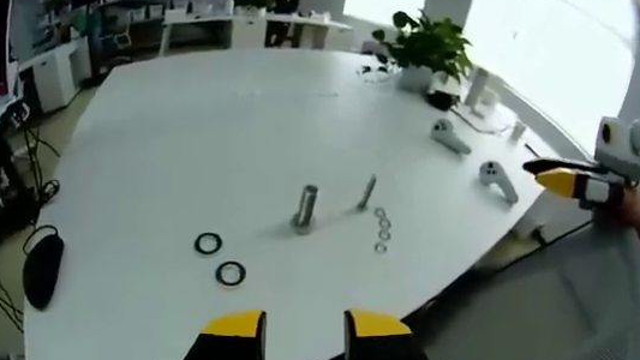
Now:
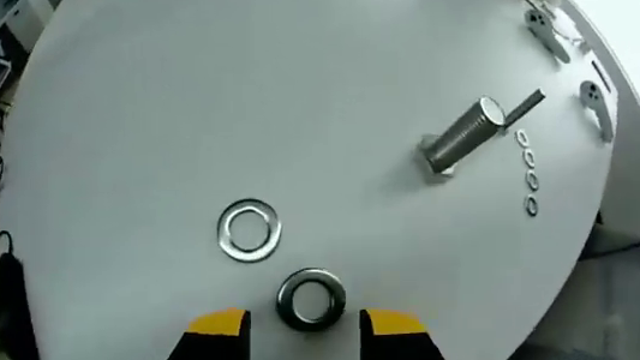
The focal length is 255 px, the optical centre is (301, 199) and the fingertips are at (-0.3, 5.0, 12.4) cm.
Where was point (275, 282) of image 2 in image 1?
[220, 274]
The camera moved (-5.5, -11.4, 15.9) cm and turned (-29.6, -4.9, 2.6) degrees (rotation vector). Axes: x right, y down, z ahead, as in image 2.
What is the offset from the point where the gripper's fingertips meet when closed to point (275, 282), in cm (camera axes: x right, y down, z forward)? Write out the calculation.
Match in image 1: (220, 274)
Lens distortion: small
Without the rotation = (220, 274) rotated by (29.6, 4.9, -2.6) degrees = (245, 142)
Disparity in y = 142 − 282 = -140 px
Pixels from centre = 142 − 199 = -57 px
Depth = (focal length × move down − pixels from centre × move ahead) ÷ disparity = (255 × (-11.4) − (-57) × 15.9) ÷ (-140) = (-2907 − (-906.3)) ÷ (-140) = -2000.7 ÷ (-140) = 14.3 cm
Right of the camera ≈ -1.5 cm
Down from the camera ≈ 4.8 cm
Offset = (right, down, depth) − fingertips = (-1.5, 4.8, 14.3) − (-0.3, 5.0, 12.4) = (-1.2, -0.2, 1.9) cm
Between the fingers? no
